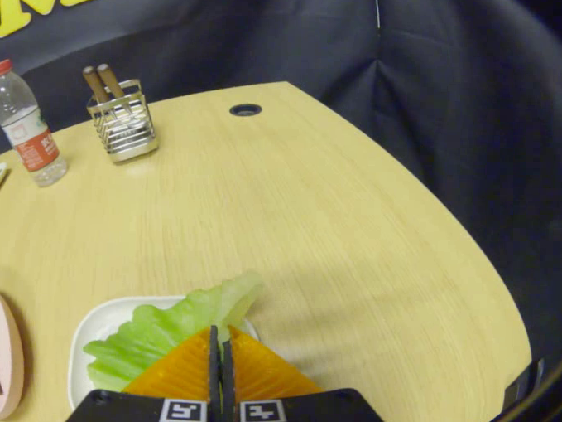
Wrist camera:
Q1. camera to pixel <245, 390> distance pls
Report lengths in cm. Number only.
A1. 7.7

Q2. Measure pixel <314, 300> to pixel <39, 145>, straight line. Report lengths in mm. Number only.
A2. 409

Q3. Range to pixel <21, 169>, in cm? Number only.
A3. 32.5

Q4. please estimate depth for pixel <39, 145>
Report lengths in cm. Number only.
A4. 24.6

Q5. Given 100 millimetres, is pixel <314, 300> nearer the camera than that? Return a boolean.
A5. false

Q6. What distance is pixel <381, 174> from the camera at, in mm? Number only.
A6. 326

